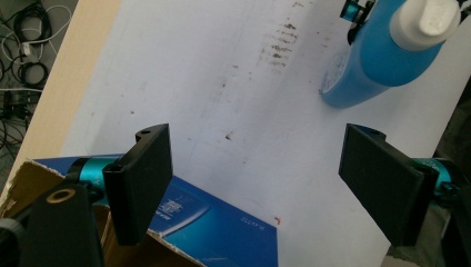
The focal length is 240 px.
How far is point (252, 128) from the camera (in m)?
0.346
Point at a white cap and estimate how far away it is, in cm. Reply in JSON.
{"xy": [424, 23], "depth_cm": 13.4}
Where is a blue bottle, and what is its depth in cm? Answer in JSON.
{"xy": [409, 26], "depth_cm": 14.1}
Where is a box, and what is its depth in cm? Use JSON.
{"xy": [203, 234], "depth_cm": 22.8}
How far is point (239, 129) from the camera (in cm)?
34.9
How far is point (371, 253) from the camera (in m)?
0.318
